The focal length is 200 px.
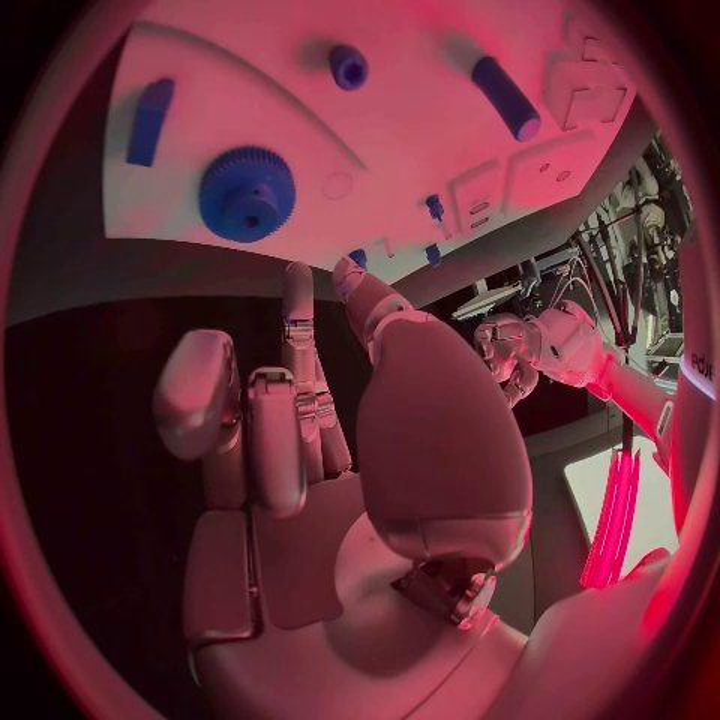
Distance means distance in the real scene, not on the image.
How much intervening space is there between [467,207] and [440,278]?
28.9 cm

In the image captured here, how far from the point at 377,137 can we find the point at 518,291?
1.723 meters

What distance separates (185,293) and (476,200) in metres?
0.325

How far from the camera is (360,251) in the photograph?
22.0cm

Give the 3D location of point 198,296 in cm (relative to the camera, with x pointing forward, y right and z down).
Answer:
(19.3, -18.4, -6.0)

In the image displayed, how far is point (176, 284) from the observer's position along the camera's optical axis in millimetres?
155

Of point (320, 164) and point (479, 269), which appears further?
point (479, 269)

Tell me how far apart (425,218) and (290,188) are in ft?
0.514

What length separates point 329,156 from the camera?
3.96 inches

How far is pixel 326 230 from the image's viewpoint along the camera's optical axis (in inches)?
6.74

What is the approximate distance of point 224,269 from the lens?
180 mm

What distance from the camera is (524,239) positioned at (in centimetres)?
31.1

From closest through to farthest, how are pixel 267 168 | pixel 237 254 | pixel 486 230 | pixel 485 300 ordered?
pixel 267 168
pixel 237 254
pixel 486 230
pixel 485 300

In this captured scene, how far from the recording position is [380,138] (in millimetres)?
94

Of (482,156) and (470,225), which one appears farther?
(470,225)

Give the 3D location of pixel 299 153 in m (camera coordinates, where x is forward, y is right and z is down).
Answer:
(0.092, -0.032, -0.096)

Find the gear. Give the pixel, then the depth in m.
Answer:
(248, 194), 0.086 m

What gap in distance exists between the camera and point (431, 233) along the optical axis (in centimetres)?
23.0
